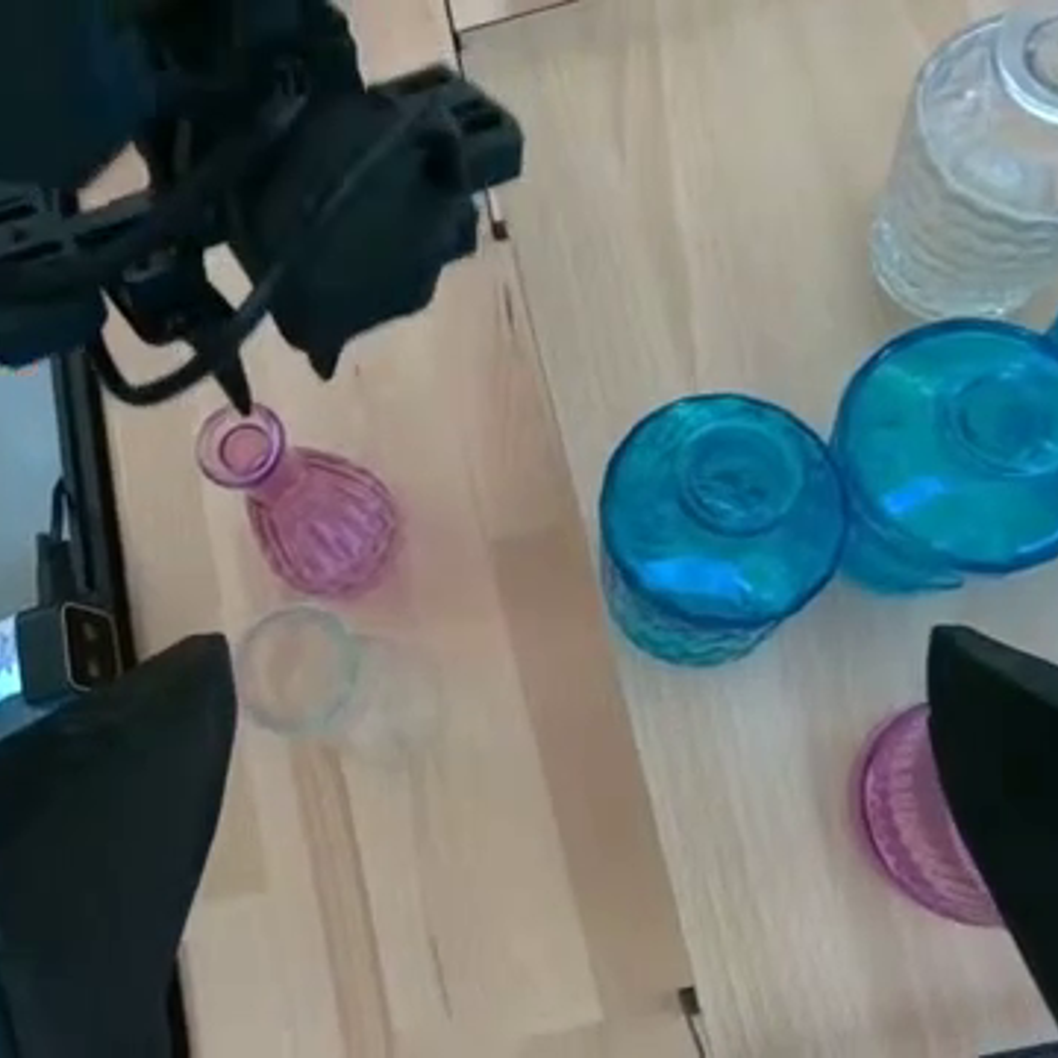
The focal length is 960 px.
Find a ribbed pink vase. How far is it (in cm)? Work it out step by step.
Position in the image: (324, 515)
Opposite edges: (256, 536), (337, 455)
Apparent span = √((337 - 256)² + (536 - 455)²) = 115 px
Actual span ≈ 5.1 cm
Distance = focal length · actual span / apparent span = 960 · 5.1 / 115 = 42.6 cm
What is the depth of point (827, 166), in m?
0.355
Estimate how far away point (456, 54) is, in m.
0.395
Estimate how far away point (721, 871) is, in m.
0.295
